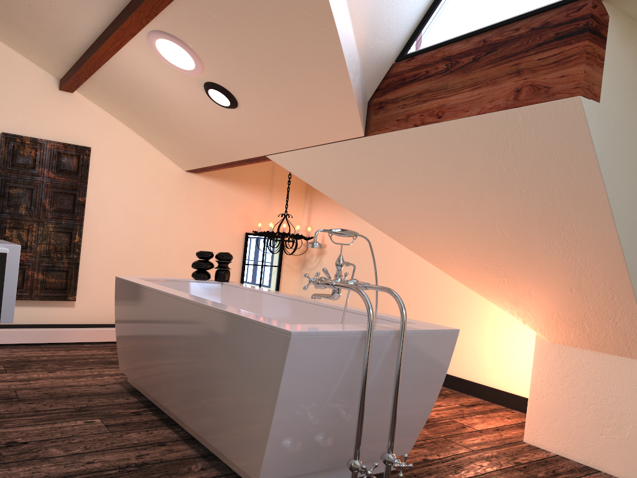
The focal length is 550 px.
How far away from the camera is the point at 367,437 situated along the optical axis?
2151 mm

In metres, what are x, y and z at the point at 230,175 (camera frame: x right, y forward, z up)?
(-0.85, 5.35, 0.83)

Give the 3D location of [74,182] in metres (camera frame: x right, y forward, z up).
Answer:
(-1.99, 4.51, 0.64)

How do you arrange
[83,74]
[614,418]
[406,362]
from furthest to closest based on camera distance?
[83,74] → [614,418] → [406,362]

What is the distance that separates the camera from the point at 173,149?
471 cm

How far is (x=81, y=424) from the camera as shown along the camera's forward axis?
2.64 metres

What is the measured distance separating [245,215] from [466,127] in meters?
3.34

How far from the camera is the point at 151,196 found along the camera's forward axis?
493 cm

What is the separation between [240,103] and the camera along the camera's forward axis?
3364 millimetres

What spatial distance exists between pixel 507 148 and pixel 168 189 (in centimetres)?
344

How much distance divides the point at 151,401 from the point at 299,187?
327cm

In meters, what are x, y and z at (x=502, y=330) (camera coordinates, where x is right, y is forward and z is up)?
(1.25, 3.73, -0.47)

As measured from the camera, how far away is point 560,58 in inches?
81.5

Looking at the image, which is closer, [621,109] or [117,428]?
[621,109]

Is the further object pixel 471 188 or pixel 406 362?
pixel 471 188

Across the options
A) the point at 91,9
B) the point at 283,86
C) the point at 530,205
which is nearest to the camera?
the point at 530,205

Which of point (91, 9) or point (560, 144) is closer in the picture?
point (560, 144)

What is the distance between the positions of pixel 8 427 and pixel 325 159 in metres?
2.17

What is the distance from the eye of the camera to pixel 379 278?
478 cm

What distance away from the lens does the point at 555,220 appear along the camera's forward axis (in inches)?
93.1

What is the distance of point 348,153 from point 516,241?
1080 mm

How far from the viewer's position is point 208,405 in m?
2.27

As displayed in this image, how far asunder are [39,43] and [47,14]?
59cm
